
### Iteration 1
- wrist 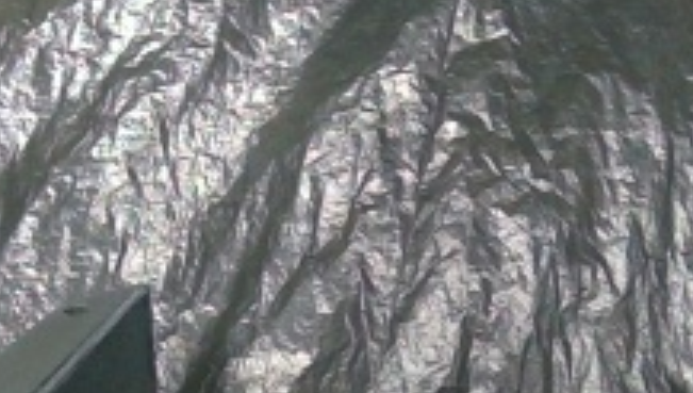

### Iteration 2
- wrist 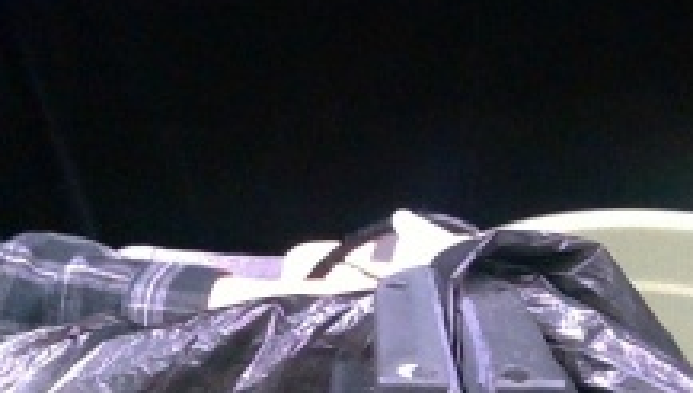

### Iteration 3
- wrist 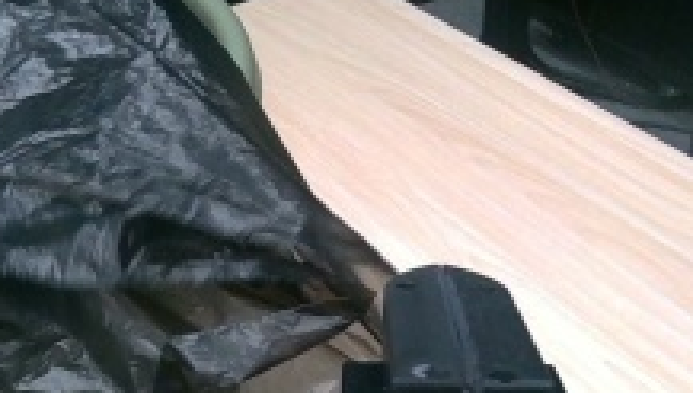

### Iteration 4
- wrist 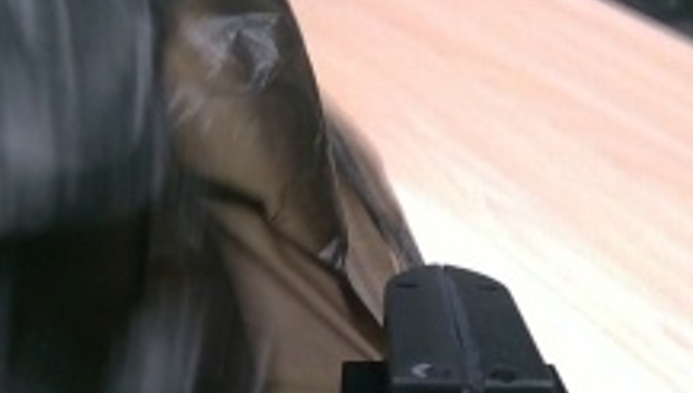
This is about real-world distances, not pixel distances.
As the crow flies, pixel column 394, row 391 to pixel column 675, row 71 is 38 cm.
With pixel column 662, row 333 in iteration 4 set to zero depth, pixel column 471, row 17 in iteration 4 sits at 17 cm.
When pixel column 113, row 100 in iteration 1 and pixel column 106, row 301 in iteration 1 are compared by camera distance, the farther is pixel column 113, row 100 in iteration 1.
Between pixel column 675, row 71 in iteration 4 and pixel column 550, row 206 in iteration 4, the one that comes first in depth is pixel column 550, row 206 in iteration 4.
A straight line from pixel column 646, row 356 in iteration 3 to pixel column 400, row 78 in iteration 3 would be 30 cm long.
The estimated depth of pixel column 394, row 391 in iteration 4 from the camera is 8 cm.
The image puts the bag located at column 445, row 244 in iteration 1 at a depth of 12 cm.
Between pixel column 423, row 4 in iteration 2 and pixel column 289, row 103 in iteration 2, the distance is 29 cm.
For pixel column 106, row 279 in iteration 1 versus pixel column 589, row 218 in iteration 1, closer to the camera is pixel column 106, row 279 in iteration 1.
